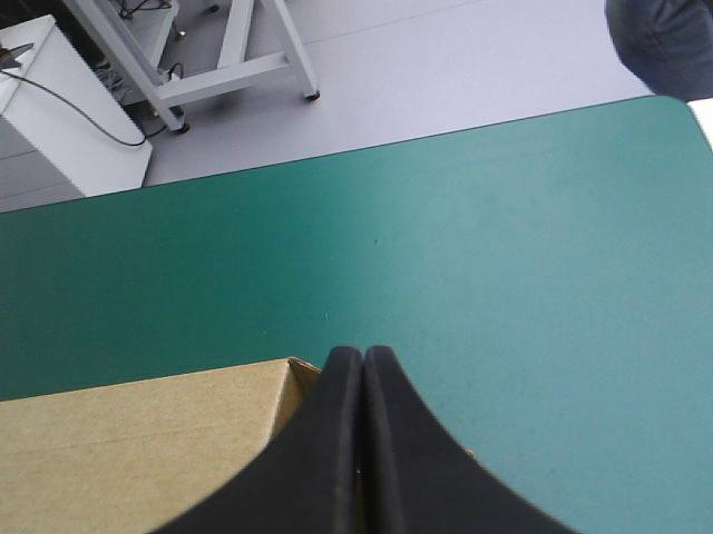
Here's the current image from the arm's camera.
How far is it, along the gripper's heading, from the fingertips to the teal-green cover at (501, 256)?
A: 16.9 cm
B: 35.1 cm
Answer: B
Do you need to move left to be aligned with the teal-green cover at (501, 256)?
A: No
B: Yes
Answer: A
